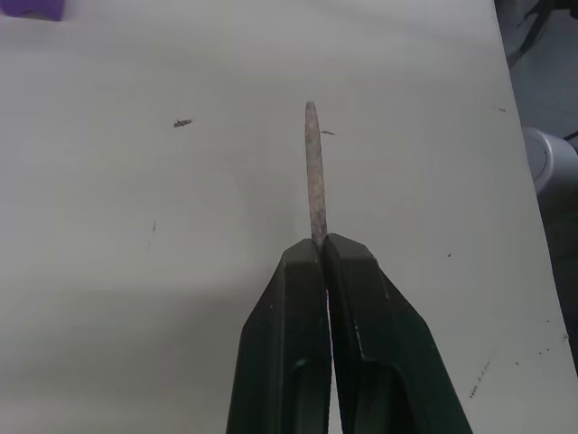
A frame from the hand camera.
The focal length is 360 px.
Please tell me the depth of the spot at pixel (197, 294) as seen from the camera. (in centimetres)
It's 11.9 cm away.
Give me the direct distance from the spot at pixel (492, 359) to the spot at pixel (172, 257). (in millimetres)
The distance is about 122 mm.
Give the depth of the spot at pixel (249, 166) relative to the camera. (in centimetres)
13.9 cm, roughly.
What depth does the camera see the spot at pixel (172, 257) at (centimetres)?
Around 12.2 cm.
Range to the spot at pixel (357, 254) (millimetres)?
Somewhere near 78 mm.
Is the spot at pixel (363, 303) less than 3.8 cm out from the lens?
no
